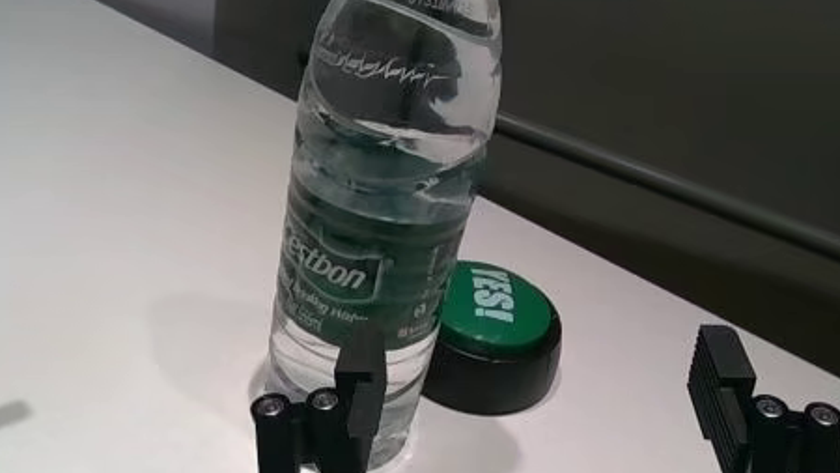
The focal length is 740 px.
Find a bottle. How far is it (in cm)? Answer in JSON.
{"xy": [398, 100], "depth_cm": 20.9}
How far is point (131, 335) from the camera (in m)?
0.323
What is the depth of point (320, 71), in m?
0.216
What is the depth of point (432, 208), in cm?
23.0
